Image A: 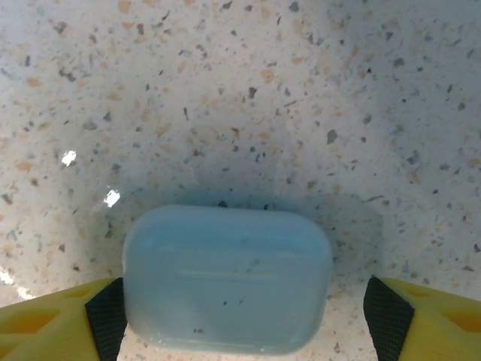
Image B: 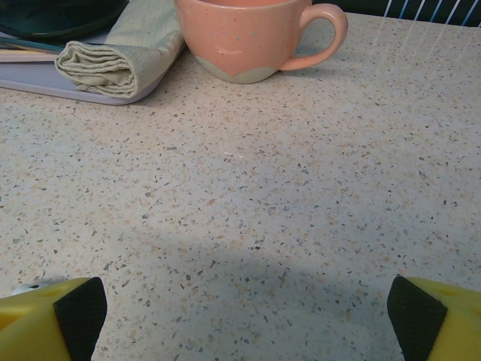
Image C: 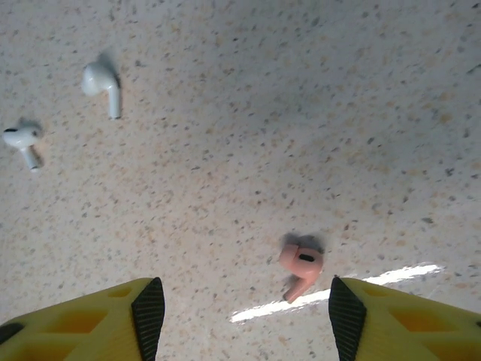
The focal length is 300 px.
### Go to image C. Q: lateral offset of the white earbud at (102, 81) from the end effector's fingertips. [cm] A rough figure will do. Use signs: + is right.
-8

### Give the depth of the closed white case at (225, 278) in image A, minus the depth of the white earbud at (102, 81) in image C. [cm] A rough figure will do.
-9

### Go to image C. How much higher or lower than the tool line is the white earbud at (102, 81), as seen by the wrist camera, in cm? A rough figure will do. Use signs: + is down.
-5

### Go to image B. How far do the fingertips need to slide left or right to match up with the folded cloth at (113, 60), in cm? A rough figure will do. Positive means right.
-10

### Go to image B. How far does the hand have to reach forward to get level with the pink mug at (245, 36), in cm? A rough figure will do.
18

